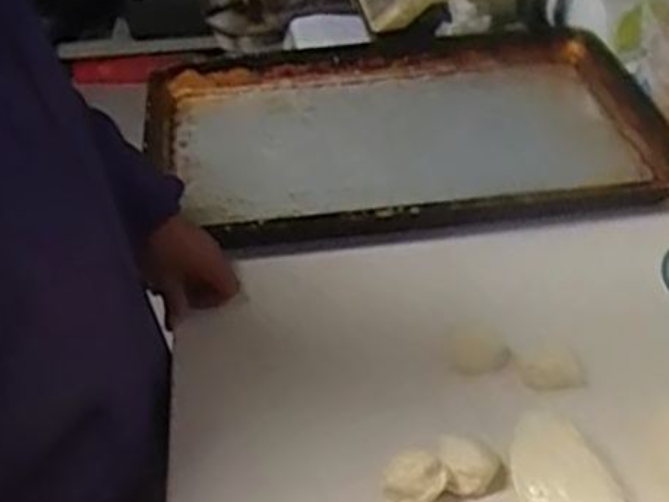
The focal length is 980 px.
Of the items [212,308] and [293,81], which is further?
[293,81]

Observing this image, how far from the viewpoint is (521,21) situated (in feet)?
4.706

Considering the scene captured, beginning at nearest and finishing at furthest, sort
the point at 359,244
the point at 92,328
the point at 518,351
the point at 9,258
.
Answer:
1. the point at 9,258
2. the point at 92,328
3. the point at 518,351
4. the point at 359,244

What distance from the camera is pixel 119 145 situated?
880 mm

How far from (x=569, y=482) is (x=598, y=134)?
613 millimetres

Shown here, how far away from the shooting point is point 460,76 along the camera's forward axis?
1.372m

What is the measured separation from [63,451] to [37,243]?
178 millimetres

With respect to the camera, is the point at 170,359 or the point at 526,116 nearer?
the point at 170,359

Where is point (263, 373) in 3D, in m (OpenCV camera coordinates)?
(-0.069, 0.119, 0.939)

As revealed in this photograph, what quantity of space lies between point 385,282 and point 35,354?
1.267 ft

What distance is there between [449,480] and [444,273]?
281 millimetres

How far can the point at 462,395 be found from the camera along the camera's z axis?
87.9 cm

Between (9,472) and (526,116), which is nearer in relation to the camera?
(9,472)

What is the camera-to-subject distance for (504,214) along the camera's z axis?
3.482 ft

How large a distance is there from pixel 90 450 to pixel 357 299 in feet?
1.051

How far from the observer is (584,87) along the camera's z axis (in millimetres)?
1296

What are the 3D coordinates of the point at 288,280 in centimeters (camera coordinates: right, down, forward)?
(-4.8, 3.1, 101.1)

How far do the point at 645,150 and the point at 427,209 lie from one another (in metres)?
0.322

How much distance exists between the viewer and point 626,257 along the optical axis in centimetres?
100.6

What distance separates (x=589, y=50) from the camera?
4.379 feet

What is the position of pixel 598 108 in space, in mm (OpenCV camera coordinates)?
(338, -182, 1263)

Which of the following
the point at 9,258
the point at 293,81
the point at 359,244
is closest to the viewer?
the point at 9,258

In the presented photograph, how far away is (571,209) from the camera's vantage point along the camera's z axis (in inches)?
42.19
